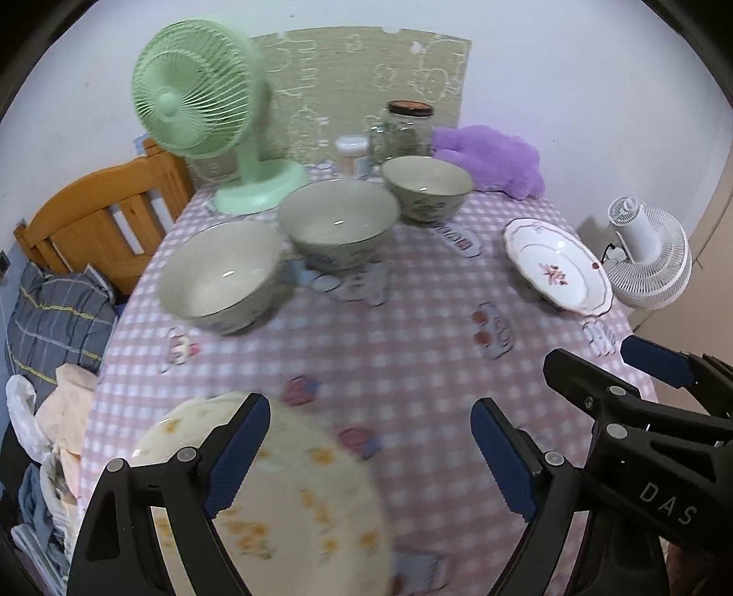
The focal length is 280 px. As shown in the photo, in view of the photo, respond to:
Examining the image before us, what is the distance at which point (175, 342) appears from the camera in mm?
250

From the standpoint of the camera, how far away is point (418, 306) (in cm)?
28.4

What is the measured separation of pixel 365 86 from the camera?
363mm

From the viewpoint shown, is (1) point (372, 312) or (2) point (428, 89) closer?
(1) point (372, 312)

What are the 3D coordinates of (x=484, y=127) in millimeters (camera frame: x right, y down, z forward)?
(207, -346, 388)

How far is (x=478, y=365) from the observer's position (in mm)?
247

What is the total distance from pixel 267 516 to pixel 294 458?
53 millimetres

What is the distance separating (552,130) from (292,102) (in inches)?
20.48

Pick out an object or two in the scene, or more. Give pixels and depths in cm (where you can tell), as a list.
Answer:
- yellow-patterned plate (283, 495): 15.5 cm
- white floral plate (557, 266): 32.6 cm
- large bowl (220, 275): 25.9 cm
- green fan (201, 92)
- small bowl (426, 185): 36.5 cm

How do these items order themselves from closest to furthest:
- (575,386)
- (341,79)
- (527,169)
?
(575,386) < (341,79) < (527,169)

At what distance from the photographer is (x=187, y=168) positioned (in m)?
0.44

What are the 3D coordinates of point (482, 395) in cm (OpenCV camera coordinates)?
(10.0, 6.6, 22.9)

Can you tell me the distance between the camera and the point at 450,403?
22.6 centimetres

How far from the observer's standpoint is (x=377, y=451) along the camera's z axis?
20.2 cm

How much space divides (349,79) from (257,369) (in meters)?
0.47

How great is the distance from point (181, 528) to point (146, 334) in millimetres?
304

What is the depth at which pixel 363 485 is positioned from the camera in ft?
0.50

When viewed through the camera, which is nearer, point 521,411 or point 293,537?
point 293,537
